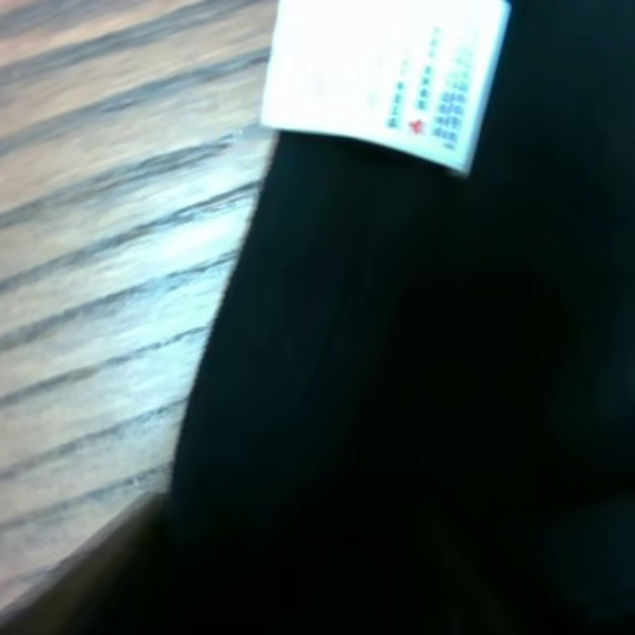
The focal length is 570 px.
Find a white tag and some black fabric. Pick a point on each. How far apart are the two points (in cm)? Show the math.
White tag: pixel (383, 62), depth: about 8.4 cm
Black fabric: pixel (537, 350), depth: about 9.1 cm
Difference in the image plane: about 5.0 cm
Depth difference = 9.1 - 8.4 = 0.7 cm
Total distance = sqrt(difference in the image plane^2 + depth difference^2) = sqrt(5.0^2 + 0.7^2) = 5.0 cm
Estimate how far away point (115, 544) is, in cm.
7.3
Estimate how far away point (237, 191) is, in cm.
9.5
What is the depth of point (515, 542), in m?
0.09
